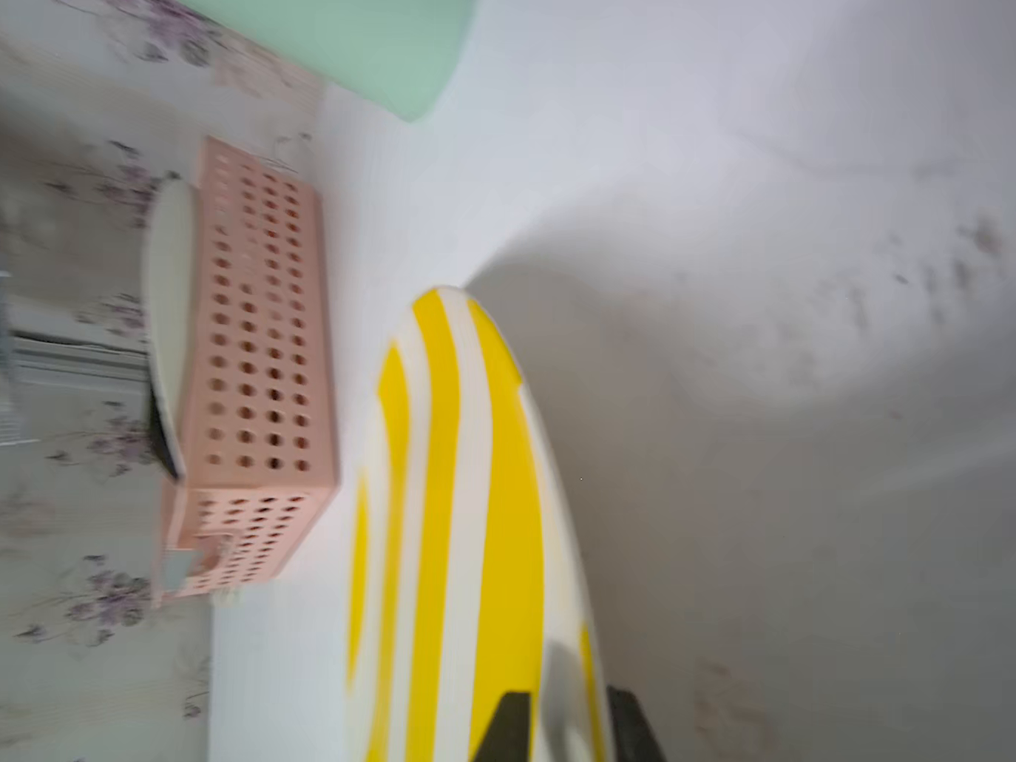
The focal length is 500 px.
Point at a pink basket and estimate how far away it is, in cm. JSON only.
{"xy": [254, 493], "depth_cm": 29.0}
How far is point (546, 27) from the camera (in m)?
0.186
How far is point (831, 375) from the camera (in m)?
0.100
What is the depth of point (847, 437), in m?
0.097
